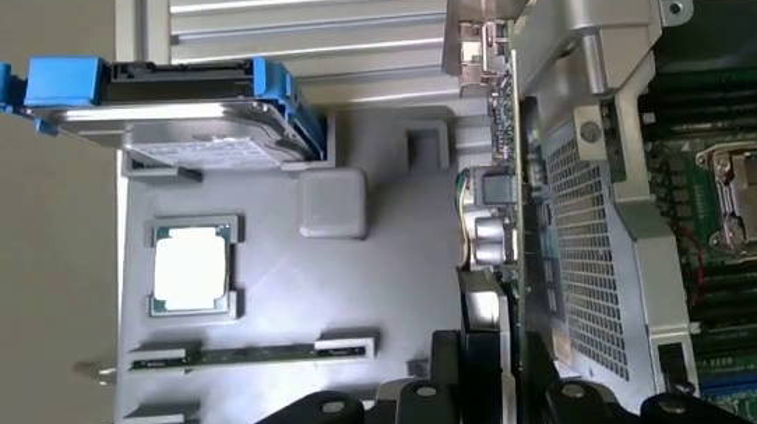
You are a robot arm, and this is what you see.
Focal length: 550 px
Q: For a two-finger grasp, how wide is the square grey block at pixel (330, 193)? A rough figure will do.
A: Approximately 3 cm
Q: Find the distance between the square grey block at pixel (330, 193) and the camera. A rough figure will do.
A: Approximately 23 cm
